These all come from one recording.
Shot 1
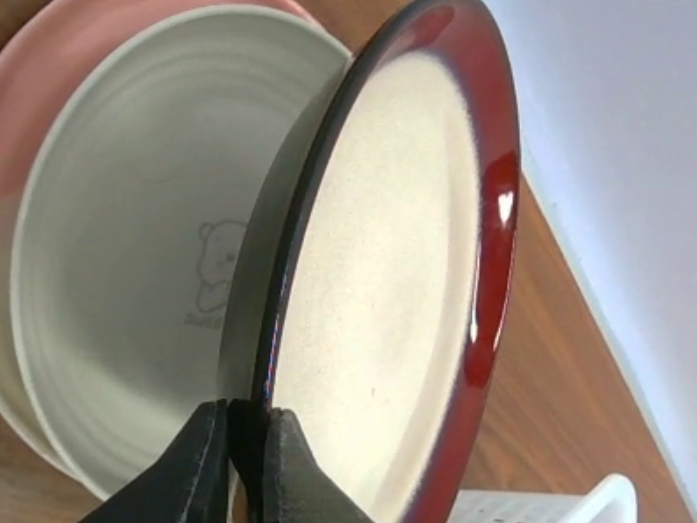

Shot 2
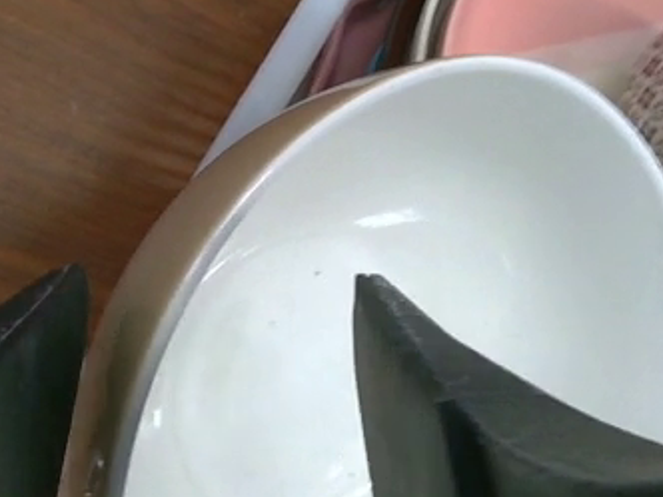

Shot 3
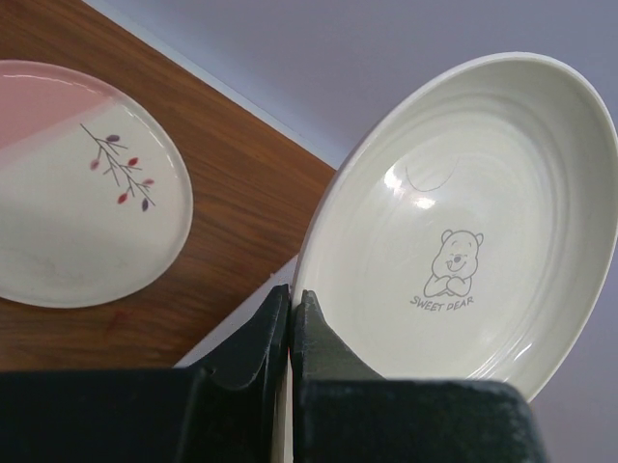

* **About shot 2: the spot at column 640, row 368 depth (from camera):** 24 centimetres.
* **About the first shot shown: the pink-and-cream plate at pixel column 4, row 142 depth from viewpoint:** 21 centimetres.
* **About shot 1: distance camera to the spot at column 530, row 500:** 38 centimetres.
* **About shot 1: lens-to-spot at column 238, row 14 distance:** 25 centimetres.
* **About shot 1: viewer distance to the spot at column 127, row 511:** 8 centimetres.
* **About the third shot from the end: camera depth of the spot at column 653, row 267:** 56 centimetres.
